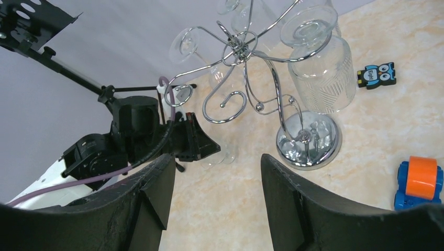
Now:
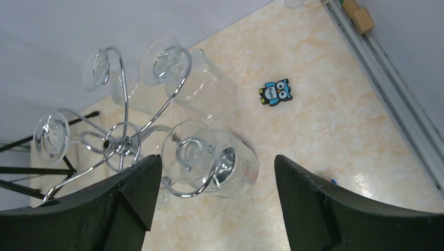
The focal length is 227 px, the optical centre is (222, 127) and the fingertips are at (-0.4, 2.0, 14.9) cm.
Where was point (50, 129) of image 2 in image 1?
[186, 40]
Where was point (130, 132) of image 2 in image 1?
[246, 41]
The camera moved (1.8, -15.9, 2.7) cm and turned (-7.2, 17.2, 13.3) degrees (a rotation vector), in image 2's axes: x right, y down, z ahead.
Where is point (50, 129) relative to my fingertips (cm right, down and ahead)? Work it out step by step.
In image 1: (186, 40)
Lens distortion: small
With the camera's turn undone = (186, 40) rotated by (7.2, -17.2, -13.3) degrees = (78, 14)
Shift in y = 14 - 129 = -115 px
Pixels from centre = 14 - 127 = -113 px
Depth = (focal length * move down - pixels from centre * move ahead) / shift = (227 * (-15.9) - (-113) * 2.7) / (-115) = (-3609.3 - (-305.1)) / (-115) = -3304.2 / (-115) = 28.7 cm
Right of the camera ~ -22.0 cm
Down from the camera ~ 0.4 cm
From the fingertips = (right, down, depth) - fingertips = (-22.0, 0.4, 28.7) - (-0.4, 2.0, 14.9) = (-21.6, -1.6, 13.8) cm
Between the fingers? no
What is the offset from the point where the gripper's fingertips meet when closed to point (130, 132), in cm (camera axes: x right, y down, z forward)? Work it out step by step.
In image 1: (246, 41)
Lens distortion: small
With the camera's turn undone = (246, 41) rotated by (7.2, -17.2, -13.3) degrees = (151, 8)
Shift in y = 8 - 132 = -124 px
Pixels from centre = 8 - 127 = -119 px
Depth = (focal length * move down - pixels from centre * move ahead) / shift = (227 * (-15.9) - (-119) * 2.7) / (-124) = (-3609.3 - (-321.3)) / (-124) = -3288 / (-124) = 26.5 cm
Right of the camera = (x - centre x) * depth / focal length = (130 - 222) * 26.5 / 227 = -10.7 cm
Down from the camera = (y - centre y) * depth / focal length = (132 - 127) * 26.5 / 227 = 0.6 cm
From the fingertips = (right, down, depth) - fingertips = (-10.7, 0.6, 26.5) - (-0.4, 2.0, 14.9) = (-10.3, -1.4, 11.6) cm
Between the fingers? no
